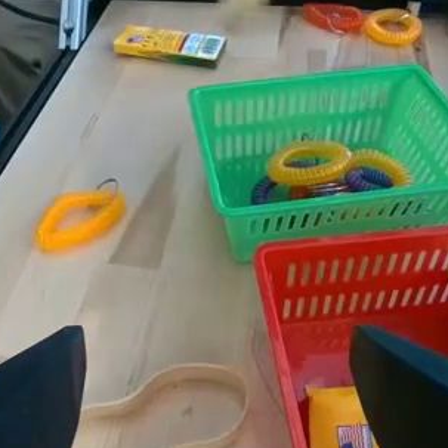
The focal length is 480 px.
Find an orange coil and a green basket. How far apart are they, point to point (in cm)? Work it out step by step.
Orange coil: pixel (331, 17), depth ≈ 45.7 cm
Green basket: pixel (382, 110), depth ≈ 32.3 cm
Gap across the image ≈ 13.2 cm
Depth gap = 45.7 - 32.3 = 13.4 cm
Straight-line distance = sqrt(gap across the image^2 + depth gap^2) = sqrt(13.2^2 + 13.4^2) = 18.8 cm
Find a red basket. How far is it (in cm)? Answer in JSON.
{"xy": [368, 280], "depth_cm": 23.7}
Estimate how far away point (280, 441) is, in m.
0.220
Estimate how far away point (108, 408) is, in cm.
23.0
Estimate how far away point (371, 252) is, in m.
0.224
